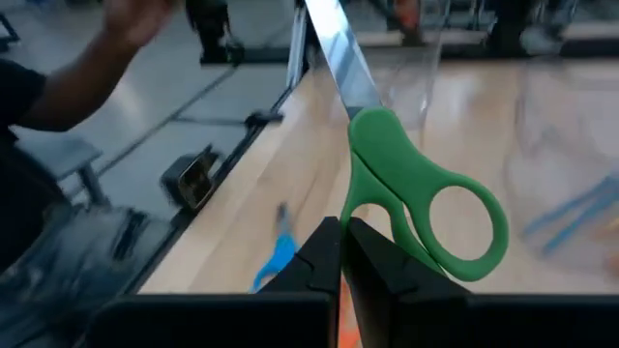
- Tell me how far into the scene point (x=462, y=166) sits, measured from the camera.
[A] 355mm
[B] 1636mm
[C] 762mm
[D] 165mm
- A
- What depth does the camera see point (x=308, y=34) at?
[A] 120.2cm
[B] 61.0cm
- B
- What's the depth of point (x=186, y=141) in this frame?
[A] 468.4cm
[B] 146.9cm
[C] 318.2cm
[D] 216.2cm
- D
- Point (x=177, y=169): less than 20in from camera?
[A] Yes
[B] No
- A
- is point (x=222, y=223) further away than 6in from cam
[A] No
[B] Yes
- B
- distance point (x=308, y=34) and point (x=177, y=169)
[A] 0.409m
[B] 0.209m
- A
